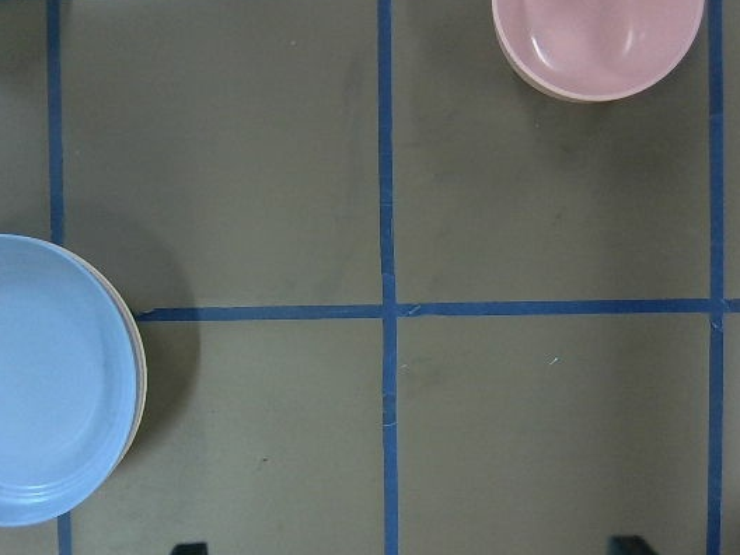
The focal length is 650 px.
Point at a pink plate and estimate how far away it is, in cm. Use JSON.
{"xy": [587, 42], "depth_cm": 46.2}
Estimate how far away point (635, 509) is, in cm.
47.8
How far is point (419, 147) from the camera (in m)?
0.475
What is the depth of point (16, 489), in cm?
47.5
